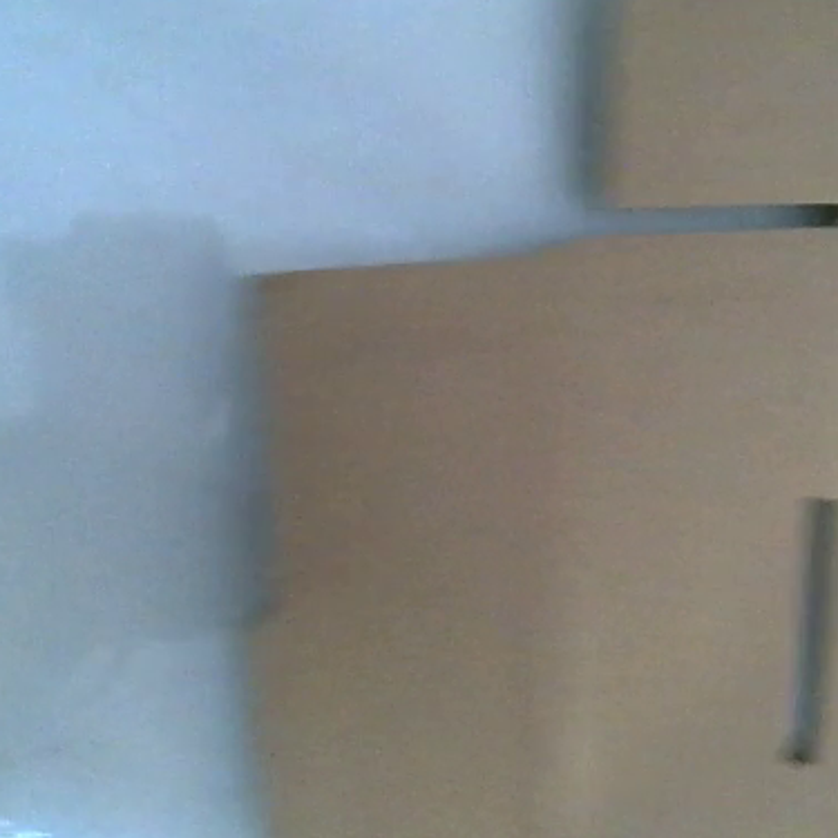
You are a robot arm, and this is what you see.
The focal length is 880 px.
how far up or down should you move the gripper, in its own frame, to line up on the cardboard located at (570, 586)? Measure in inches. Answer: down 0.8
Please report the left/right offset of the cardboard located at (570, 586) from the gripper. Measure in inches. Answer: right 1.2
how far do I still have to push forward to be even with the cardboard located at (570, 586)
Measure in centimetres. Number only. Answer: 6.6
